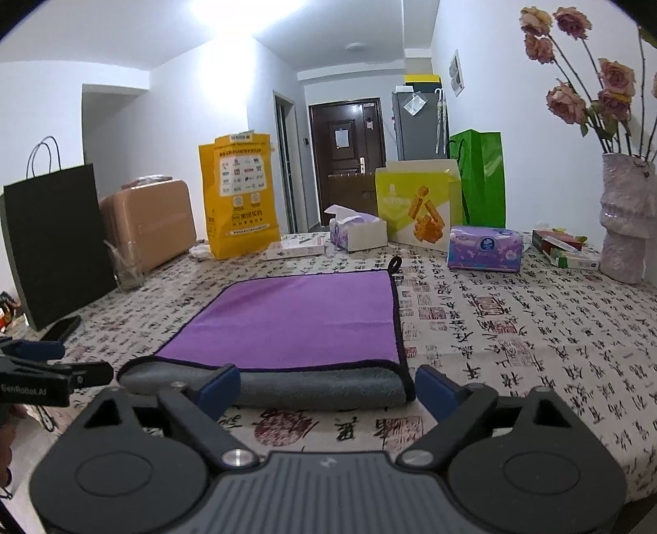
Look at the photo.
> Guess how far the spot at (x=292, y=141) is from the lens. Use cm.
Its depth is about 402.9 centimetres.
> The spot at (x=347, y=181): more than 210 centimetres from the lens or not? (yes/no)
no
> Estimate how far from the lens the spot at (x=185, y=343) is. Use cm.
The camera is 35.2 centimetres from the spot at (x=185, y=343).
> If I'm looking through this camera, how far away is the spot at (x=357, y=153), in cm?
Estimated at 463.2 centimetres.
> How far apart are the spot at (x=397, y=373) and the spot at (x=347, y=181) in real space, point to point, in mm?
Approximately 1290 millimetres.
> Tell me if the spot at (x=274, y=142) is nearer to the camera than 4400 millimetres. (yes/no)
yes
